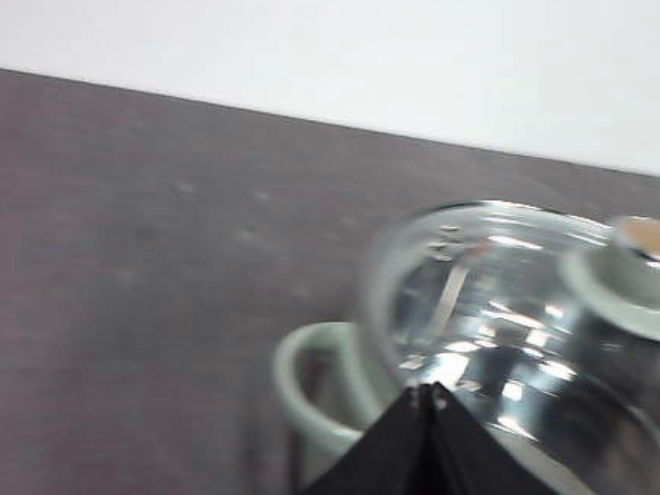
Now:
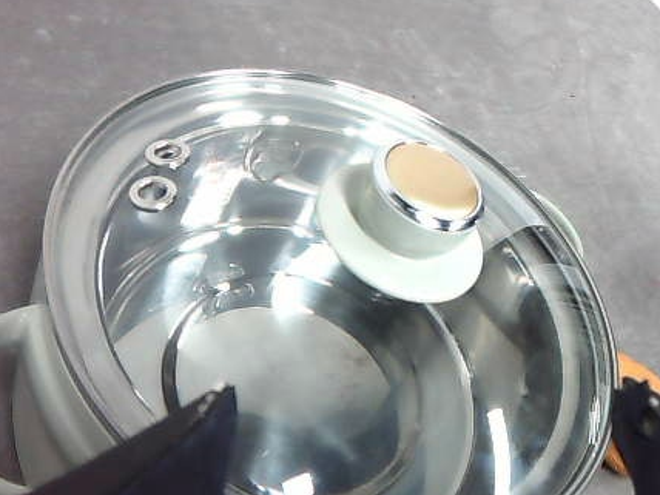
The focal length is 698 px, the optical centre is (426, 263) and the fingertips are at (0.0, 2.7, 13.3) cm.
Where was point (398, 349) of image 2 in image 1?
[616, 464]
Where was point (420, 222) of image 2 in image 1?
[655, 264]
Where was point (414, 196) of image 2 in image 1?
[650, 250]
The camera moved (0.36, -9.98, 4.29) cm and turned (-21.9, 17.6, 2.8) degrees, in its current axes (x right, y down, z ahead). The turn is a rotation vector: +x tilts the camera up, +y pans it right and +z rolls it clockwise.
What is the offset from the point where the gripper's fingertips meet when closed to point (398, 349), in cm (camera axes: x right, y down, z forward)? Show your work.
Match in image 1: (616, 464)
Lens distortion: small
Corrected for the turn = (616, 464) rotated by (21.9, -17.6, -2.8) degrees = (395, 184)
Disparity in y = 184 - 349 = -165 px
Pixels from centre = 184 - 263 = -79 px
Depth = (focal length * move down - pixels from centre * move ahead) / disparity = (698 * (-9.98) - (-79) * 4.29) / (-165) = (-6966.04 - (-338.91)) / (-165) = -6627.13 / (-165) = 40.2 cm
Right of the camera = (x - centre x) * depth / focal length = (398 - 426) * 40.2 / 698 = -1.6 cm
Down from the camera = (y - centre y) * depth / focal length = (349 - 263) * 40.2 / 698 = 5.0 cm
Offset = (right, down, depth) - fingertips = (-1.6, 5.0, 40.2) - (0.0, 2.7, 13.3) = (-1.6, 2.3, 26.9) cm
Between the fingers? no
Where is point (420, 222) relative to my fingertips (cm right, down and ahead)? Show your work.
Match in image 1: (655, 264)
Lens distortion: small
Corrected for the turn = (655, 264) rotated by (21.9, -17.6, -2.8) degrees = (432, -18)
Disparity in y = -18 - 222 = -240 px
Pixels from centre = -18 - 263 = -281 px
Depth = (focal length * move down - pixels from centre * move ahead) / disparity = (698 * (-9.98) - (-281) * 4.29) / (-240) = (-6966.04 - (-1205.49)) / (-240) = -5760.55 / (-240) = 24.0 cm
Right of the camera = (x - centre x) * depth / focal length = (420 - 426) * 24.0 / 698 = -0.2 cm
Down from the camera = (y - centre y) * depth / focal length = (222 - 263) * 24.0 / 698 = -1.4 cm
Offset = (right, down, depth) - fingertips = (-0.2, -1.4, 24.0) - (0.0, 2.7, 13.3) = (-0.2, -4.1, 10.7) cm
Between the fingers? no
